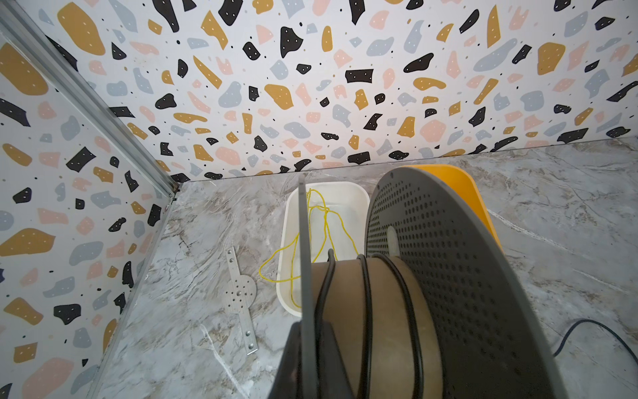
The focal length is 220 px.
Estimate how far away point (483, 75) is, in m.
0.428
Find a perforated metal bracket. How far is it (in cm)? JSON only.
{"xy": [240, 290], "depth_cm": 42.4}
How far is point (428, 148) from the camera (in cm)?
55.9
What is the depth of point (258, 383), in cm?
34.7
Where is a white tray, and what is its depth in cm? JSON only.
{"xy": [346, 197], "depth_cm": 47.6}
